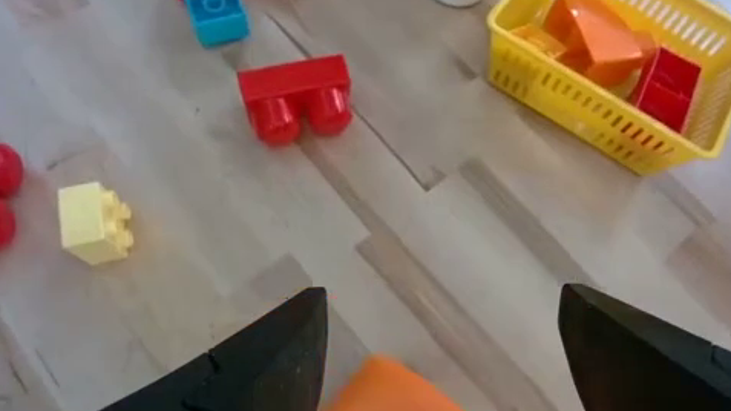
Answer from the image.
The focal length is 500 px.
What's the distance from my viewpoint to pixel (371, 140)? I need it in centimetres. Tell me briefly.
Pixel (371, 140) sits 31.9 cm from the camera.
quick q: pixel (610, 17) farther from cam than pixel (560, 397)?
Yes
Find the distance between pixel (567, 163) and the camera. I need it in centimetres. Tell me briefly.
The z-distance from the camera to pixel (567, 163) is 32.1 cm.
Where along the depth axis is pixel (576, 43), counting from the camera? I need it in centimetres. Tell me briefly.
Pixel (576, 43) has a depth from the camera of 32.8 cm.
